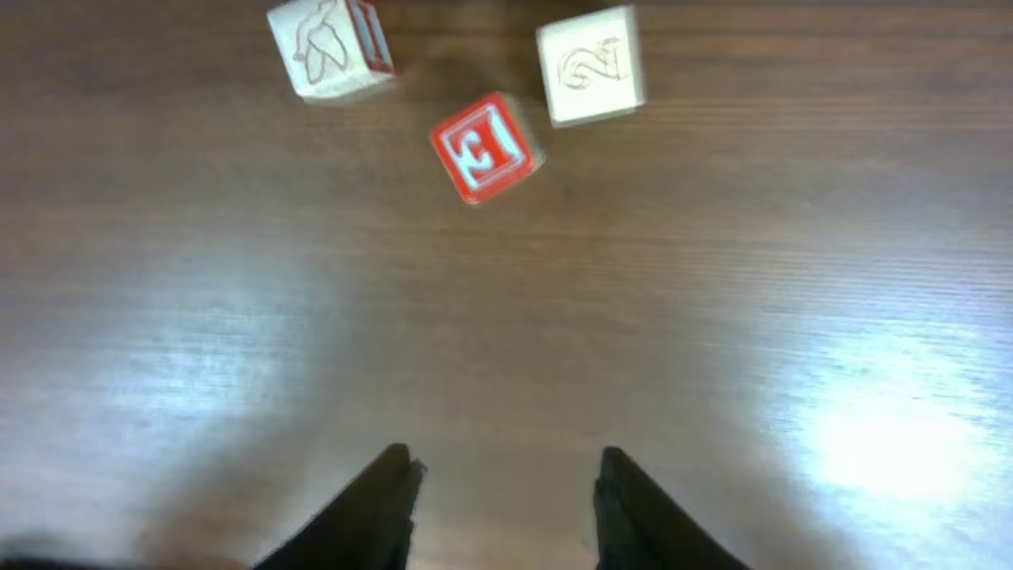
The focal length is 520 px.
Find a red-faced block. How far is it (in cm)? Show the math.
Position in the image: (486, 149)
Edge pixels: (465, 110), (508, 186)
Span in the image = sqrt((508 - 465)^2 + (186 - 110)^2) = 87 px
Actual span: about 3.1 cm
Depth = focal length * actual span / span in the image = 520 * 3.1 / 87 = 18.5 cm
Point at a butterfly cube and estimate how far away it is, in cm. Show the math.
Position in the image: (589, 45)
Edge pixels: (542, 75), (641, 57)
Span in the image = sqrt((641 - 542)^2 + (75 - 57)^2) = 101 px
Actual span: about 3.3 cm
Depth = focal length * actual span / span in the image = 520 * 3.3 / 101 = 17.0 cm
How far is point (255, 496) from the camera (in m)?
0.304
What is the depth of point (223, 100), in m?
0.232
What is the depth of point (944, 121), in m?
0.182
